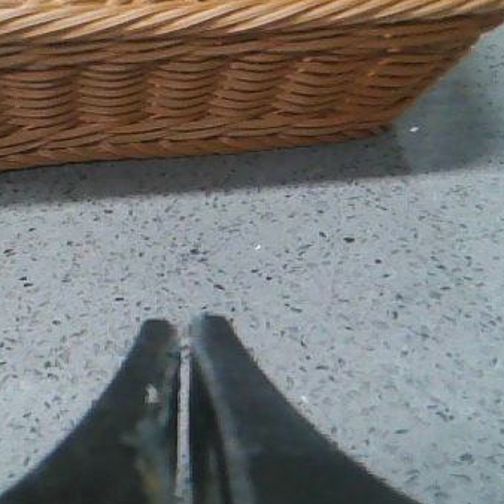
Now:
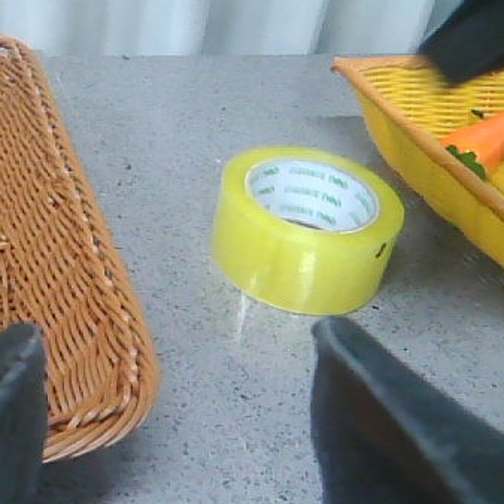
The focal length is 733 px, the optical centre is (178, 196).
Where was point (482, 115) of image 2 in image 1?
out of view
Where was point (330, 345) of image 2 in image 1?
on the gripper
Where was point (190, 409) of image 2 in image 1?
out of view
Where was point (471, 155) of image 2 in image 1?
out of view
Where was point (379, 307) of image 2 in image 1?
out of view
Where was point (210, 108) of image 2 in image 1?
out of view
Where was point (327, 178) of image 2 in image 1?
out of view
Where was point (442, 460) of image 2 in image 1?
on the gripper
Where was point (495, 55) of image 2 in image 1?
moved
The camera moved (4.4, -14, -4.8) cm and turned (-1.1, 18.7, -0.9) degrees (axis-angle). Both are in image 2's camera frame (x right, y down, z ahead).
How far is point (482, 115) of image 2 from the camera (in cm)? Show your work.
Same point in image 1: out of view, so can't triangulate
Estimated depth ≈ 60.5 cm
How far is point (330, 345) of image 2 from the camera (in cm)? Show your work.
Same point in image 1: it moves with the camera, so can't triangulate
Estimated depth ≈ 10.2 cm
